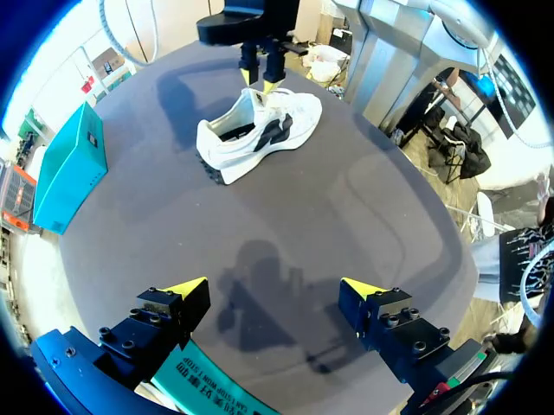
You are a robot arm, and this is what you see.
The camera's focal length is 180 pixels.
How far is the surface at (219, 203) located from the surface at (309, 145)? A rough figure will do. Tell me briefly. My estimate is 0.22 metres.
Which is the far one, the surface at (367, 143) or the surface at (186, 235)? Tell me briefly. The surface at (367, 143) is more distant.
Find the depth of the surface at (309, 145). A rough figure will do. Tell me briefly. I'd estimate 0.37 metres.
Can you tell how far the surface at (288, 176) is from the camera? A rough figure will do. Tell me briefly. Depth: 0.34 metres.
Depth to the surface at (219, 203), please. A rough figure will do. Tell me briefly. It's 0.32 metres away.
